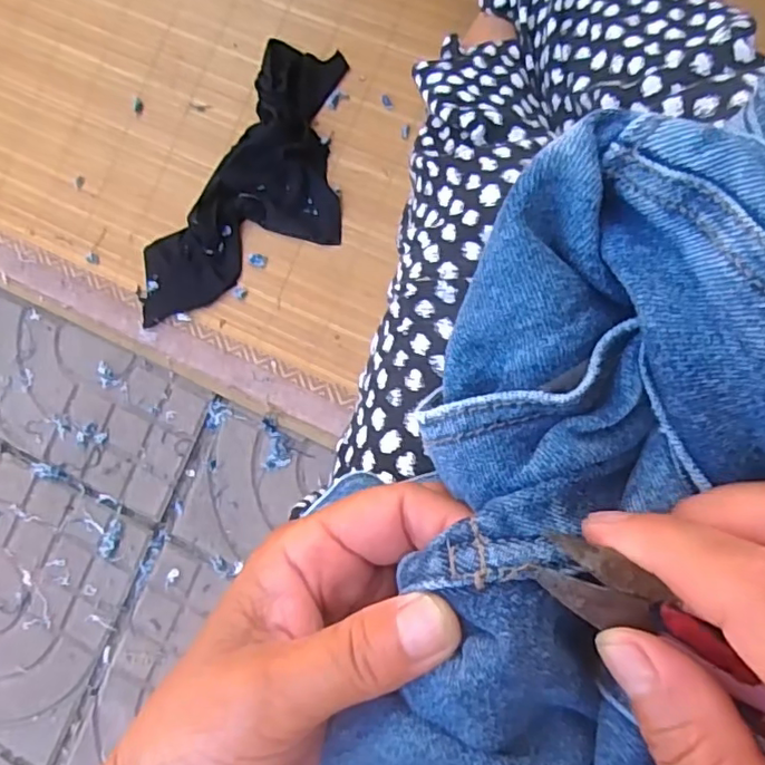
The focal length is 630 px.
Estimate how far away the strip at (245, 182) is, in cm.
65.2
